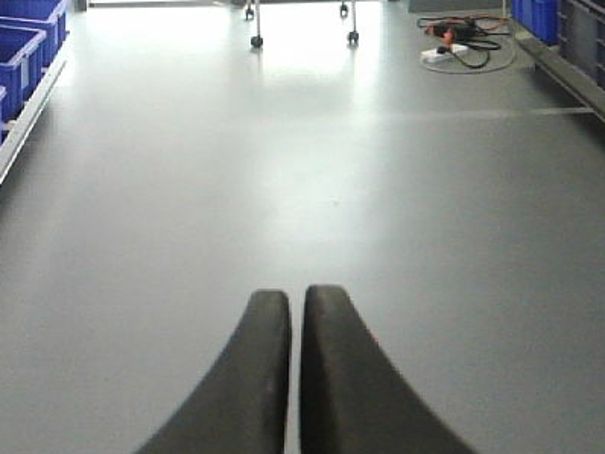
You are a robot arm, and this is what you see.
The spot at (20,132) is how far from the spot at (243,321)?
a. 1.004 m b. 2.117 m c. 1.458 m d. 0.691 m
b
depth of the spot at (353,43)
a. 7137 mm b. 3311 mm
b
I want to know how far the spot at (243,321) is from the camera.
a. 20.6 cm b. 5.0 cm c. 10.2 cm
c
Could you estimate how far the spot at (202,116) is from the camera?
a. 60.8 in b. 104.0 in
b
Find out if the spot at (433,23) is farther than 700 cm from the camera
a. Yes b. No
b
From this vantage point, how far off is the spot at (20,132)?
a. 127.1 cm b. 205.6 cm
b
